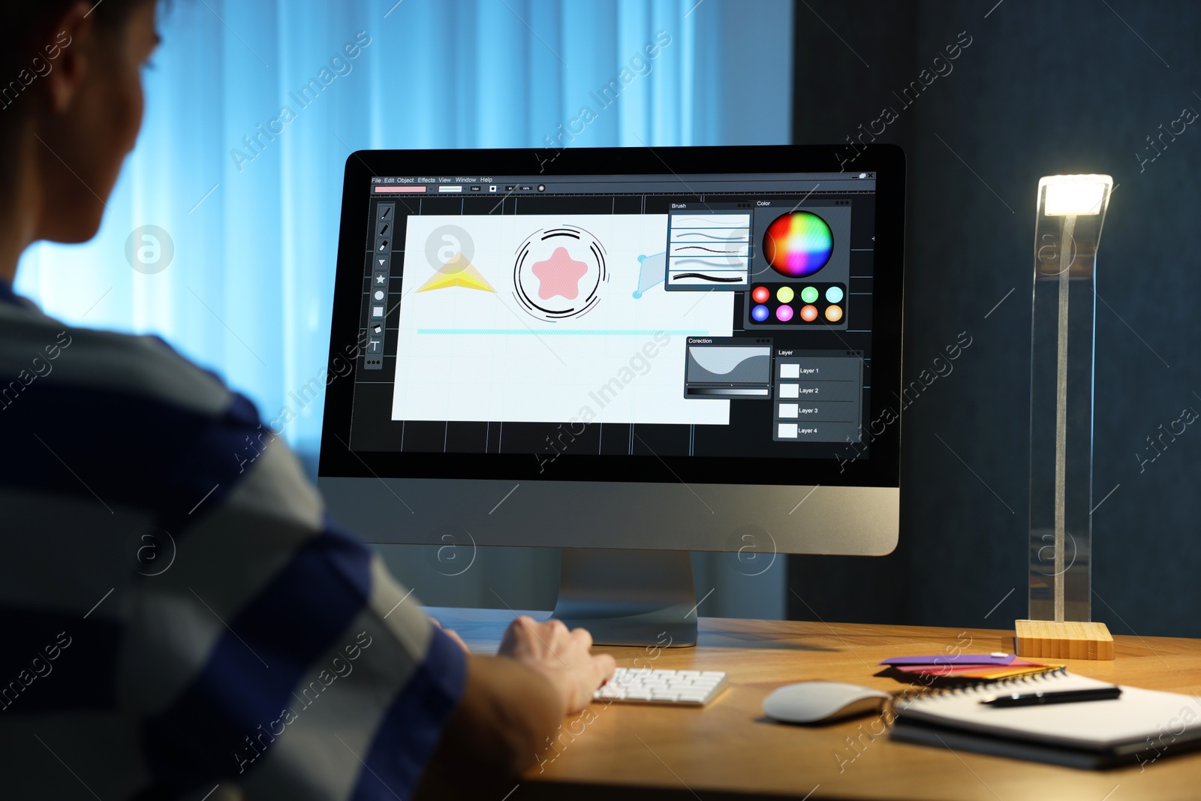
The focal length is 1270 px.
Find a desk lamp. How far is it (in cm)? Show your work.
Pixel: (1066, 424)
Opposite edges: (1058, 658), (1069, 176)
Apparent size = sqrt((1069 - 1058)^2 + (658 - 176)^2) = 482 px
Actual size: about 56.0 cm
Distance from the camera = focal length * actual size / apparent size = 1270 * 56.0 / 482 = 147.6 cm
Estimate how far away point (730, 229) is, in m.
1.417
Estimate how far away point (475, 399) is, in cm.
141.8
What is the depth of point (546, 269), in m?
1.427
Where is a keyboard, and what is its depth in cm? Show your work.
Pixel: (662, 687)
Opposite edges: (592, 694), (724, 685)
Apparent size = sqrt((724 - 592)^2 + (694 - 685)^2) = 132 px
Actual size: about 12.0 cm
Distance from the camera = focal length * actual size / apparent size = 1270 * 12.0 / 132 = 115.5 cm
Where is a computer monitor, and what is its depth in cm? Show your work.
Pixel: (621, 362)
Opposite edges: (333, 362), (900, 362)
Apparent size = 900 - 333 = 567 px
Actual size: about 63.1 cm
Distance from the camera = focal length * actual size / apparent size = 1270 * 63.1 / 567 = 141.3 cm
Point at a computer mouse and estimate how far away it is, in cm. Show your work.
Pixel: (822, 702)
Opposite edges: (763, 705), (892, 697)
Apparent size = sqrt((892 - 763)^2 + (705 - 697)^2) = 129 px
Actual size: about 10.8 cm
Distance from the camera = focal length * actual size / apparent size = 1270 * 10.8 / 129 = 106.3 cm
